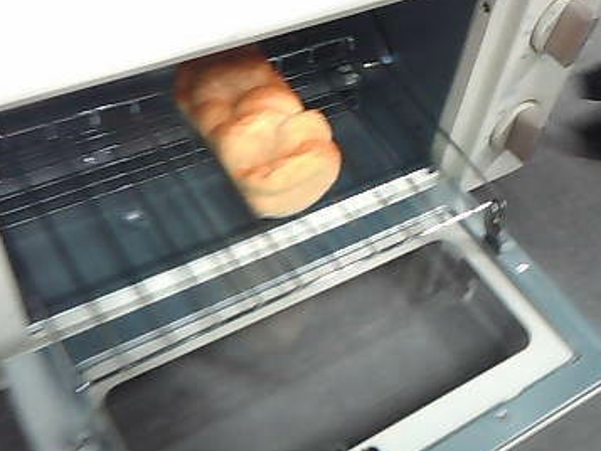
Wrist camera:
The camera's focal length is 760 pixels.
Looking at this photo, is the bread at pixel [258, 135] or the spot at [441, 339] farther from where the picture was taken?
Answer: the spot at [441, 339]
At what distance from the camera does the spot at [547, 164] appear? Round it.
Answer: 0.58m
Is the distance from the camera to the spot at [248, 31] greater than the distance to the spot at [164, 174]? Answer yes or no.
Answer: no
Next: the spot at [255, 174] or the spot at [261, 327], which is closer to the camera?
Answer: the spot at [255, 174]
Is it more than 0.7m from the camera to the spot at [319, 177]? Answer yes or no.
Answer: no
